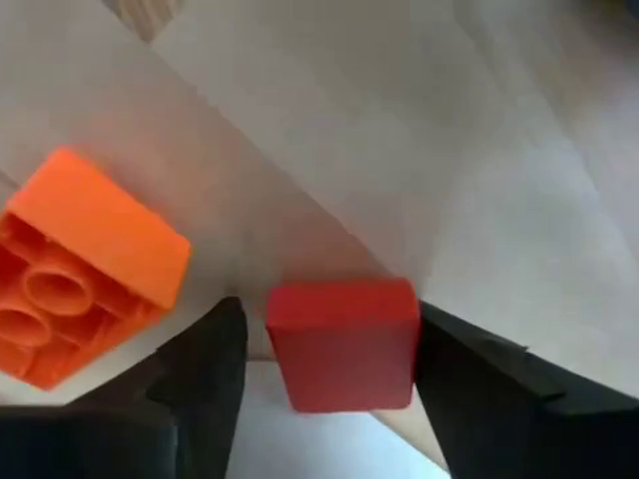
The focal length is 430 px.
What depth would a depth sensor at the camera report for the small red block at column 342, row 342?
(A) 56 mm
(B) 101 mm
(C) 183 mm
(B) 101 mm
Give me the depth of the orange block at column 49, row 272.
(A) 42 mm
(B) 76 mm
(C) 137 mm
(D) 23 mm
(B) 76 mm
I'd like the distance from the camera to the spot at pixel column 127, row 115.
(A) 81 mm
(B) 129 mm
(A) 81 mm
Could you estimate how far the spot at pixel column 510, row 80 is from the camera?
(A) 79 mm
(B) 49 mm
(A) 79 mm
Report the depth value at the spot at pixel column 265, row 370.
(A) 138 mm
(B) 77 mm
(C) 44 mm
(D) 24 mm
(A) 138 mm
Guess how far the spot at pixel column 623, row 385 is from the lens.
(A) 147 mm
(B) 395 mm
(C) 241 mm
(D) 648 mm
(A) 147 mm
quick check: the spot at pixel column 613, row 84 or the spot at pixel column 402, row 458 closer to cam?
(A) the spot at pixel column 613, row 84
(B) the spot at pixel column 402, row 458
(A) the spot at pixel column 613, row 84
